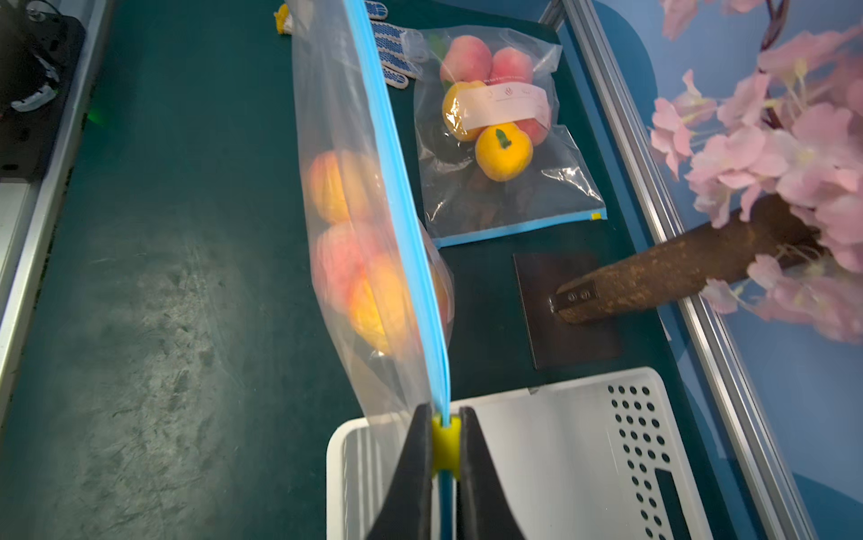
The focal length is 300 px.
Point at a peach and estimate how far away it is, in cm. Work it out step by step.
Position in the image: (465, 64)
Edge pixels: (444, 58), (491, 58)
Size in pixels = 491 − 444 = 47 px
True size ≈ 7.2 cm
Depth = focal length × true size ÷ size in pixels = 300 × 7.2 ÷ 47 = 46.0 cm
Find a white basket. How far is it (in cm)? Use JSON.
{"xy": [567, 454], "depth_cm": 35.3}
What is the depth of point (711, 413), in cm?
40.4
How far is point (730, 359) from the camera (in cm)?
38.4
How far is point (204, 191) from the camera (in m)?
0.34
